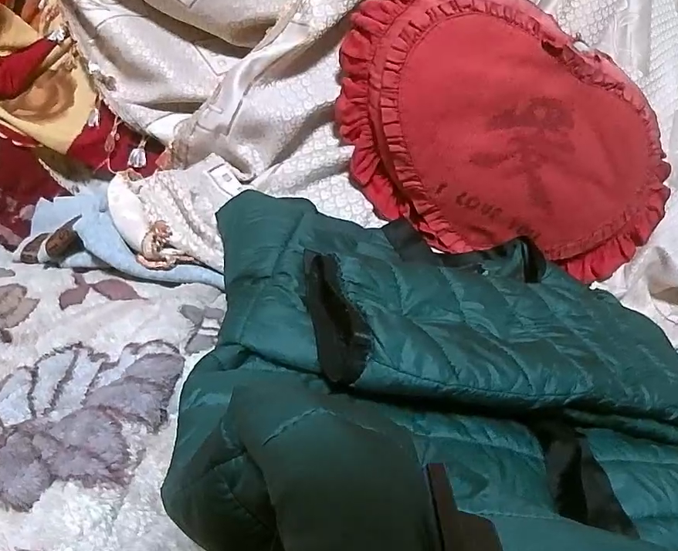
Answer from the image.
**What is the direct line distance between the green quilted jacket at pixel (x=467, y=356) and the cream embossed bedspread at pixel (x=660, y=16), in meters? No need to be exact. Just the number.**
0.77

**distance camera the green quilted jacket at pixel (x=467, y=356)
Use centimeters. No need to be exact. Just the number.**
25

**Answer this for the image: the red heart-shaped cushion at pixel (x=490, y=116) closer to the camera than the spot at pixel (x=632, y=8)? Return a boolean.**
True

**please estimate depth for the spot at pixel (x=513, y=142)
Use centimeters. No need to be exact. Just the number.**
48

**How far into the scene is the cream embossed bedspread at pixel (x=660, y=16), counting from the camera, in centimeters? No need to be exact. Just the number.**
59

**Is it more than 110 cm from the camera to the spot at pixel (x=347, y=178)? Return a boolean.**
False

